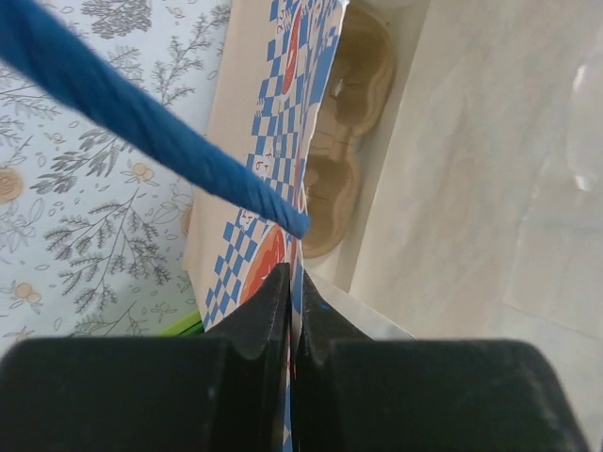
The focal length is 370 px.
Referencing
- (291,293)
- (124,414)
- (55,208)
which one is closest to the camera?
(124,414)

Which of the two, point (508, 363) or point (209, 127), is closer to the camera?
point (508, 363)

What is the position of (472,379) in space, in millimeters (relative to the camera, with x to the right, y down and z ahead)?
(15, 13, 31)

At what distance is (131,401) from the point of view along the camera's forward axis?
30 mm

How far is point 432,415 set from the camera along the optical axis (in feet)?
0.10

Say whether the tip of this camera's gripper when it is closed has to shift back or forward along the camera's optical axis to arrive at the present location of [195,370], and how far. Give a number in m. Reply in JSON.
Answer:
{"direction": "back", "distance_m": 0.118}

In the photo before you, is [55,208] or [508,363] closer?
[508,363]

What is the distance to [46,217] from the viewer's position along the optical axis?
305 millimetres

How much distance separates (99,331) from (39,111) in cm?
19.2

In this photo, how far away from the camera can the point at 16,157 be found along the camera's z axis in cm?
29.4

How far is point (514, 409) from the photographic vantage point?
2.9cm

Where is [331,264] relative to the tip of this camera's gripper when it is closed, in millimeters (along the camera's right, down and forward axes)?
(38, 16, 217)

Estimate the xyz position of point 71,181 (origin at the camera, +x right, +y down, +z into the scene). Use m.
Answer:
(-0.187, -0.040, 0.307)

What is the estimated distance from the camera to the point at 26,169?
11.70 inches

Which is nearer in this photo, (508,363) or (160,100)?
(508,363)

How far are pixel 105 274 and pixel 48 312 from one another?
0.183ft

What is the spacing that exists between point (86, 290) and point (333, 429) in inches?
13.47

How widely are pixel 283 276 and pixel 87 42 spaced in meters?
0.29

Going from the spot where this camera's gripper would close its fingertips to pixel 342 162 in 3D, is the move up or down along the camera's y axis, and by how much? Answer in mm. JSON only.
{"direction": "up", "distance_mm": 78}

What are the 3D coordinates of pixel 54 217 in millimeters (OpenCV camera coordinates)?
(-201, -10, 306)

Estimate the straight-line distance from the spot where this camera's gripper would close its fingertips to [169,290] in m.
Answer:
0.23

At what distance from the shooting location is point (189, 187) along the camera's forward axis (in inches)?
13.19

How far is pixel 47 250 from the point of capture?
308 mm

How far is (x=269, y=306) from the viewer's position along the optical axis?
0.10 metres

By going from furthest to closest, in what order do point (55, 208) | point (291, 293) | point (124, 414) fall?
1. point (55, 208)
2. point (291, 293)
3. point (124, 414)

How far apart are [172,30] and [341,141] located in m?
0.17

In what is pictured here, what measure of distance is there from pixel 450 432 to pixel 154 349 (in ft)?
0.08
